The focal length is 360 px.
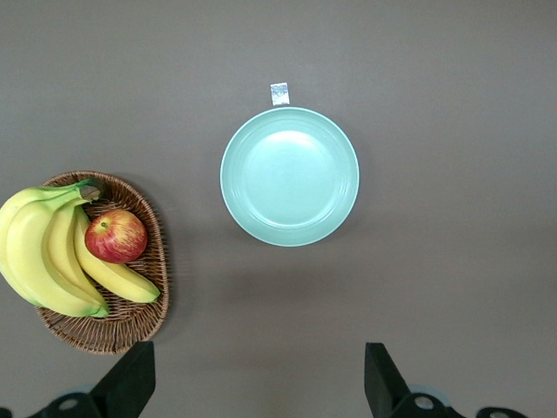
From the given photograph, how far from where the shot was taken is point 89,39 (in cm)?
50.8

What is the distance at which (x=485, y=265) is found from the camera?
54.8cm

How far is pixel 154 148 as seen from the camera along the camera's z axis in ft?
1.735

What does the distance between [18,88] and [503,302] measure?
0.802m

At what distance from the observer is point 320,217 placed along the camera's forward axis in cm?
53.0

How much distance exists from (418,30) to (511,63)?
0.142 metres

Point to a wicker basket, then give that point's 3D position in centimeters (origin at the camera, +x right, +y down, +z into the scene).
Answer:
[125,326], at (-24.2, 18.6, 56.2)

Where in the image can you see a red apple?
(116, 235)

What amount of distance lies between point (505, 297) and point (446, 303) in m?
0.096

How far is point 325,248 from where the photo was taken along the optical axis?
21.56 inches

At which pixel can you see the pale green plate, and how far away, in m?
(290, 174), 0.527 m

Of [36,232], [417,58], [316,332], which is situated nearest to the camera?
[36,232]

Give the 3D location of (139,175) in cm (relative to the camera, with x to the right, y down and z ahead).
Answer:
(-20.7, -5.0, 53.5)

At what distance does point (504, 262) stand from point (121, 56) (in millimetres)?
650

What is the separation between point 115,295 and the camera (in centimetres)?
55.7

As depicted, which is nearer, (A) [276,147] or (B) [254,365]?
(A) [276,147]

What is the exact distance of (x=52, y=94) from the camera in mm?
520

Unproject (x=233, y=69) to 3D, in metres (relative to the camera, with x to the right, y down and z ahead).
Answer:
(-0.064, -0.199, 0.511)

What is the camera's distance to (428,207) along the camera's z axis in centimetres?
53.6
